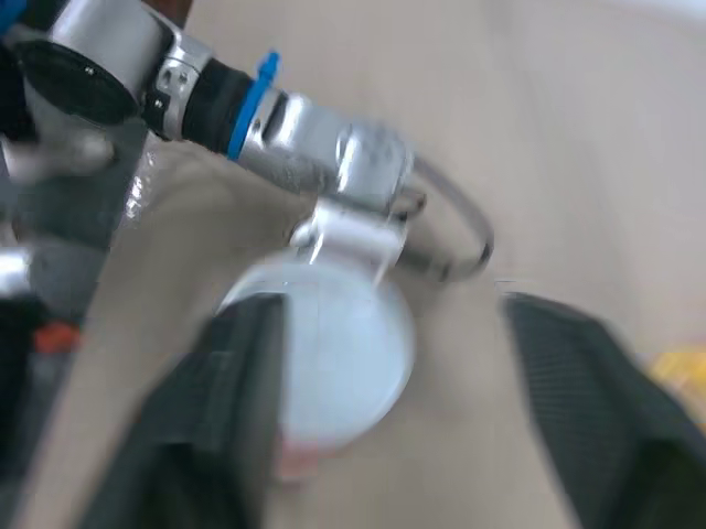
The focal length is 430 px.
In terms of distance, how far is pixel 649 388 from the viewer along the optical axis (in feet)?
0.214

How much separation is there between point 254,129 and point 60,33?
4.06 inches

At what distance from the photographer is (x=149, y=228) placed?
0.998 ft

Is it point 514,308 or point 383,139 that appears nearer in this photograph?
point 514,308

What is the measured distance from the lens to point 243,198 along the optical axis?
0.325 meters

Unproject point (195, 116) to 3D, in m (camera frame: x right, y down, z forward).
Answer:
(-0.090, -0.085, 0.243)

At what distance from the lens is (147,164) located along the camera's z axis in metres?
0.327

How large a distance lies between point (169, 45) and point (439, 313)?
0.809 feet

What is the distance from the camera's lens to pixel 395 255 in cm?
24.6

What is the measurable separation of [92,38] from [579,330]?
257 mm

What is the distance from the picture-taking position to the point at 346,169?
24.3 cm

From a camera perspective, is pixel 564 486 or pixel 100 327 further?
pixel 100 327

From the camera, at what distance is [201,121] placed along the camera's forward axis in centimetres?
24.4

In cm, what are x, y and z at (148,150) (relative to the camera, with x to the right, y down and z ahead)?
(-16.1, -9.0, 33.4)

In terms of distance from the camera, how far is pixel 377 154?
0.817 ft

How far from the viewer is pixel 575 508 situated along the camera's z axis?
0.071 meters

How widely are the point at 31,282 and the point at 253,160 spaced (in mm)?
382

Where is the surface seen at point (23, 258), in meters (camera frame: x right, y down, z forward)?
(-0.393, -0.008, 0.503)

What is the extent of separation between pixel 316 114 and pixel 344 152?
0.030 meters

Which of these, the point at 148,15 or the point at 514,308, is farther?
the point at 148,15

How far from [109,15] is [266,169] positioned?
0.112 m
